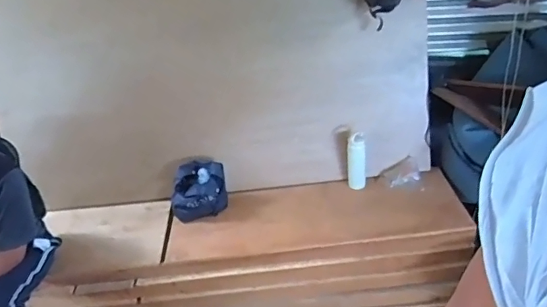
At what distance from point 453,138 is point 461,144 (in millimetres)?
44

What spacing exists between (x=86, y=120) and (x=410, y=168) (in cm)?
127.4

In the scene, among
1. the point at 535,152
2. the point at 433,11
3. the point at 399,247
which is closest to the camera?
the point at 535,152

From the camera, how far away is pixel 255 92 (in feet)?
5.750

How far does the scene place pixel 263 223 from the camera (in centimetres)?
163.3

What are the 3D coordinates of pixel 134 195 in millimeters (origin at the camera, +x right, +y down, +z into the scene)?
(-551, 166, 1847)

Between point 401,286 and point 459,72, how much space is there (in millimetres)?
876

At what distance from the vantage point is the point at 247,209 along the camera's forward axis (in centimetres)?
170.5

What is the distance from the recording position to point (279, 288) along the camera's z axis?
1594 millimetres

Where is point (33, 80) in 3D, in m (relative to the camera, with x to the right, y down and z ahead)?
(-0.930, -0.285, 1.808)

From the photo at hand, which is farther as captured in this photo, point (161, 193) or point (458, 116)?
point (161, 193)

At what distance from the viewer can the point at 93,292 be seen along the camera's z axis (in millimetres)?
1584

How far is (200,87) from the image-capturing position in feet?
5.832

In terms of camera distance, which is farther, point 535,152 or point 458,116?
point 458,116

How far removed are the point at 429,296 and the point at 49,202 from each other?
1443 millimetres

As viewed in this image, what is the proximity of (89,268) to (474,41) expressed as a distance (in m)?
1.631

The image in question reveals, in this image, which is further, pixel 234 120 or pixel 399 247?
pixel 234 120

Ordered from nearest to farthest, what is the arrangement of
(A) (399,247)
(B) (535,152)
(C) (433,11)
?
(B) (535,152), (A) (399,247), (C) (433,11)

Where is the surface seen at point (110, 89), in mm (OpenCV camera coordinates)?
(-649, -256, 1859)

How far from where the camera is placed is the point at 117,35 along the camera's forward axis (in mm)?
1819

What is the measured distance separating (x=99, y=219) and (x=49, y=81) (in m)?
0.579

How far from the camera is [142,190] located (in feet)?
6.046

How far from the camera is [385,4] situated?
1.500 m
